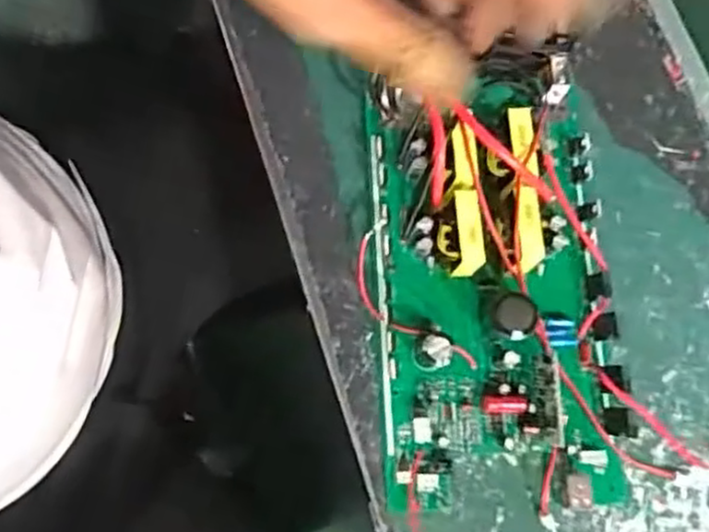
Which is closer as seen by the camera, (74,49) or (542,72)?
(542,72)

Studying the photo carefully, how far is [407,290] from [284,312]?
64.6 centimetres

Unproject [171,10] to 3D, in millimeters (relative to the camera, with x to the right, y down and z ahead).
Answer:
(-303, -424, 1178)

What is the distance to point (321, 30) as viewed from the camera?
0.285m

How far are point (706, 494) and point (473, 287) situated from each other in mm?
168

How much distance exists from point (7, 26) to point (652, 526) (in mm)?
1197

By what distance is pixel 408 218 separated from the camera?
430 mm

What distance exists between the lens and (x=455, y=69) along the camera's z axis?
0.297m

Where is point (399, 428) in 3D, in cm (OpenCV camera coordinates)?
(2.4, 8.9, 40.7)

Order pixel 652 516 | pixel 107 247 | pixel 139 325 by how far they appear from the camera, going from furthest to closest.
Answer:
1. pixel 139 325
2. pixel 107 247
3. pixel 652 516

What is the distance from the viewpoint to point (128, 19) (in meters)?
1.182

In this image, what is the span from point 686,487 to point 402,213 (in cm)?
21.6

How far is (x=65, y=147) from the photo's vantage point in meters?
0.575

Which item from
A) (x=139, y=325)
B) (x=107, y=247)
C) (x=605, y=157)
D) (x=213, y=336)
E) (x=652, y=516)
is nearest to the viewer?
(x=652, y=516)

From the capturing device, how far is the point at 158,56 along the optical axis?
1.185 meters

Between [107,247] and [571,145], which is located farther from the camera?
[107,247]

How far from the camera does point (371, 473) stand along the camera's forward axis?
40.6 centimetres

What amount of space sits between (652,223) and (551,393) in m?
0.131

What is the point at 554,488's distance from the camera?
408 mm

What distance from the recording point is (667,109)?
0.466 m

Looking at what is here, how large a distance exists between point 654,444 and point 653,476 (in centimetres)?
1.7

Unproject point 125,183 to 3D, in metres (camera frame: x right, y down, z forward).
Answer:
(-0.191, -0.069, 0.596)
